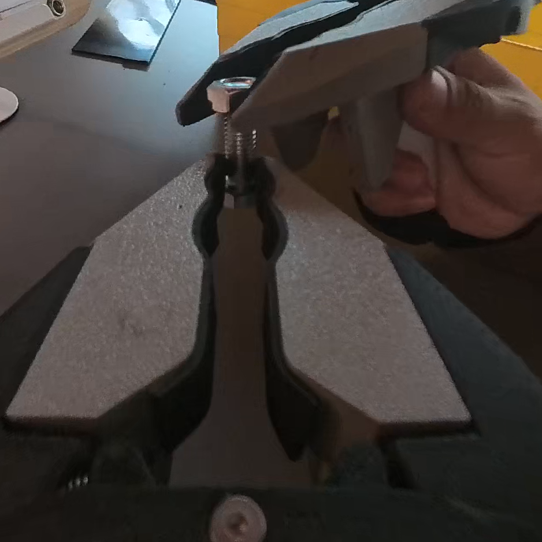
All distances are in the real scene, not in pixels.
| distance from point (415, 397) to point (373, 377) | 6 millimeters. |
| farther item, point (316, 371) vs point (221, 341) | Point (221, 341). |
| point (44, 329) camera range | 77 millimeters. |
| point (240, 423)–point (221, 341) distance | 40 millimeters. |
